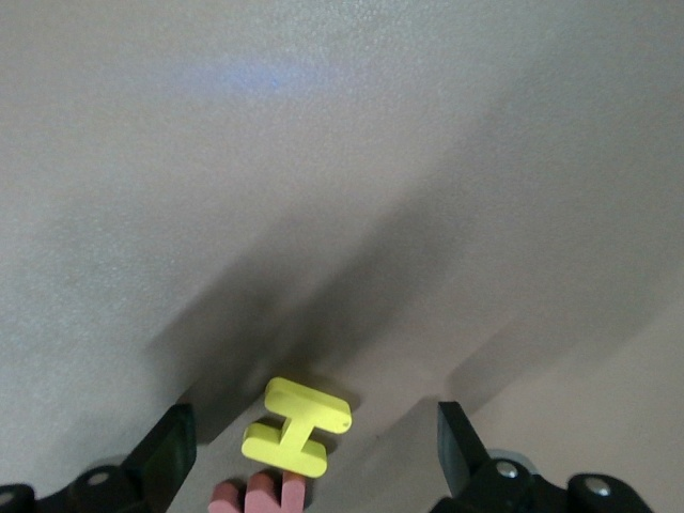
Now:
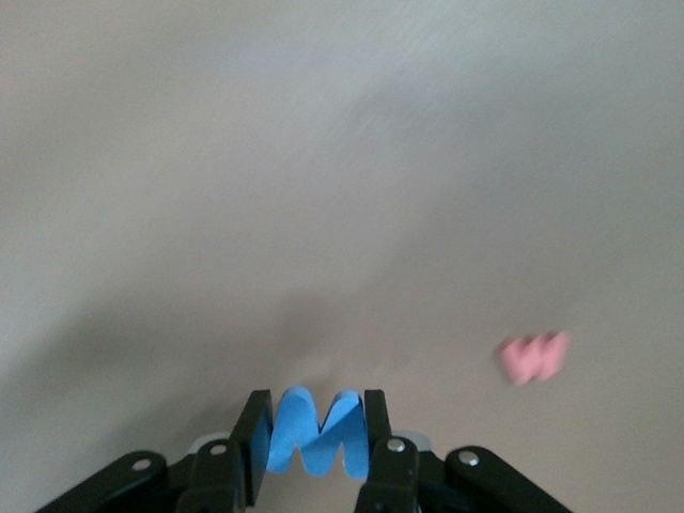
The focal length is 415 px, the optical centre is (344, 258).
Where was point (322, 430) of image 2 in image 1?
moved
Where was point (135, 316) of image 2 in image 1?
out of view
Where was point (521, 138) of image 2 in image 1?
[160, 170]
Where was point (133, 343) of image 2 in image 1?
out of view
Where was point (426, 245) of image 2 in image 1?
[45, 372]
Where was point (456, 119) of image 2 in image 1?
[20, 157]
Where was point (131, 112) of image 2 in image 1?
out of view
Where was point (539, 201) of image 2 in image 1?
[228, 274]
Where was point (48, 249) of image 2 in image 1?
out of view
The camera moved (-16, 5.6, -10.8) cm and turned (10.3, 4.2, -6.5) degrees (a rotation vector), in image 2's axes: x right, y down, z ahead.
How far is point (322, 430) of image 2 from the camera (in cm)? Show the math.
Same point in image 1: it moved, so can't triangulate
Depth by eye ≈ 15.1 cm
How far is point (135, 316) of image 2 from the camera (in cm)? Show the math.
Same point in image 1: out of view, so can't triangulate
Depth by eye ≈ 21.1 cm
